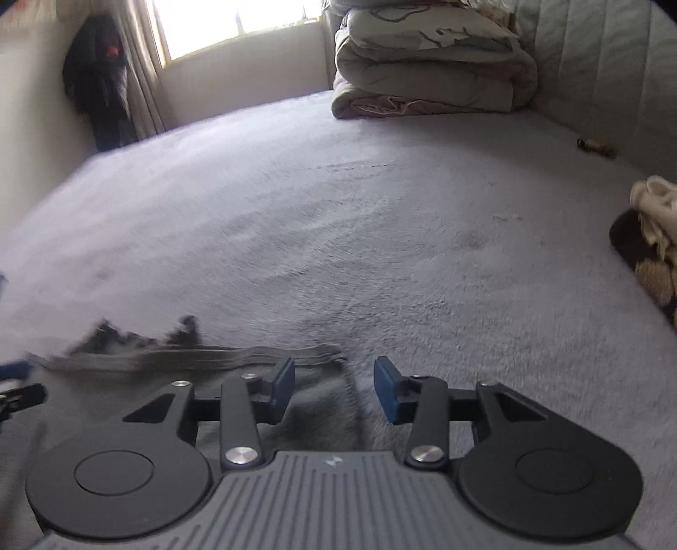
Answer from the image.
How much farther from the viewer is point <138, 386> than point <531, 513>?
a) 14.7 centimeters
b) 32.3 centimeters
c) 9.9 centimeters
d) 21.8 centimeters
=> a)
How much farther from the viewer is point <453, 330> than point <433, 523>?
a) 15.6 centimeters
b) 31.8 centimeters
=> a)
How much farther from the viewer is point <191, 75> than point <209, 303>?
a) 79.2 centimeters
b) 55.0 centimeters
c) 114.0 centimeters
d) 164.0 centimeters
=> d)
Estimate how far from the lens point <276, 90> is.
a) 43.6 centimeters
b) 94.5 centimeters
c) 204.8 centimeters
=> c)
